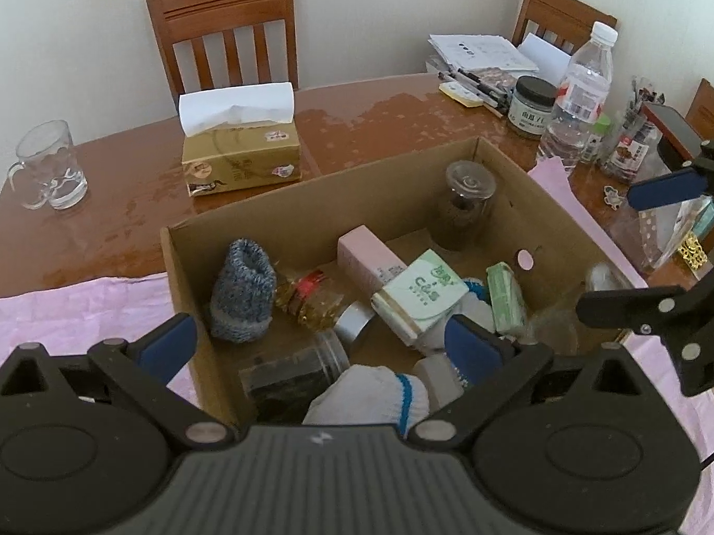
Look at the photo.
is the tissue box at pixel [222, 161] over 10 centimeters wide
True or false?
false
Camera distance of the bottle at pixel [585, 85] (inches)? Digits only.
14.0
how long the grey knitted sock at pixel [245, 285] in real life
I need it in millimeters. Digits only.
78
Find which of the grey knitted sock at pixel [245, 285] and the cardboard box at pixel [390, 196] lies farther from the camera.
cardboard box
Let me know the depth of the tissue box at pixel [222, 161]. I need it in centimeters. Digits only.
40.6
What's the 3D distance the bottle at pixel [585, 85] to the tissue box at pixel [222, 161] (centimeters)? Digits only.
42.8
